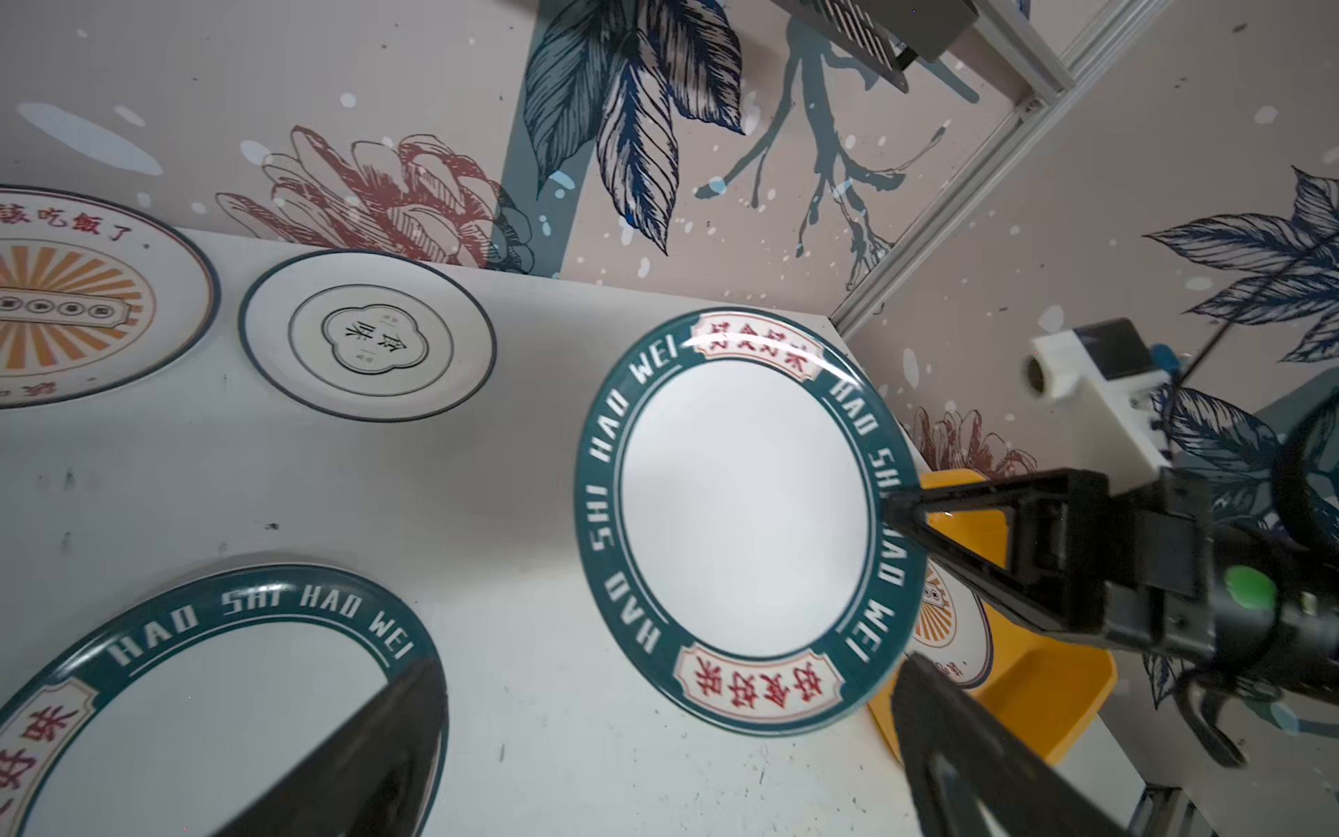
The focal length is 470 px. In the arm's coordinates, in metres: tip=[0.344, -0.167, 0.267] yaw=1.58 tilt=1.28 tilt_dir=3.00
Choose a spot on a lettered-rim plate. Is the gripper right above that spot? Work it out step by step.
Lettered-rim plate: pixel (834, 672)
Going straight down, the gripper lands at: (453, 823)
Error right in the picture ≈ 0.122 m
Error up in the picture ≈ 0.036 m
Picture right, in the arm's axes = (cos(yaw), sin(yaw)) = (cos(1.58), sin(1.58)) = (-0.009, 1.000)
Picture up, in the arm's axes = (-sin(yaw), cos(yaw)) = (-1.000, -0.009)
Move = error right × picture right + error up × picture up = 0.122 × (-0.009, 1.000) + 0.036 × (-1.000, -0.009) = (-0.037, 0.122) m
New position = tip + move = (0.344, -0.167) + (-0.037, 0.122) = (0.307, -0.045) m
Distance to move = √((-0.037)² + 0.122²) = 0.127 m
Lined up (within 0.02 m)? 0.127 ≥ 0.02, so no
